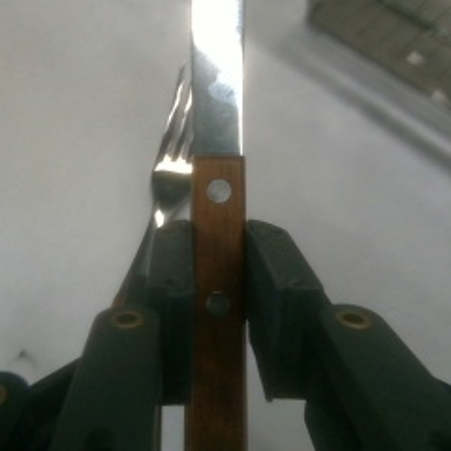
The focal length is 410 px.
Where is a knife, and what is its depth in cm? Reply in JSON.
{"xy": [217, 406], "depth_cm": 8.2}
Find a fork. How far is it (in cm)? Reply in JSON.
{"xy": [170, 183], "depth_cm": 17.7}
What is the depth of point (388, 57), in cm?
17.6
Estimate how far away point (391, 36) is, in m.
0.174
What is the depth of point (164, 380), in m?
0.071
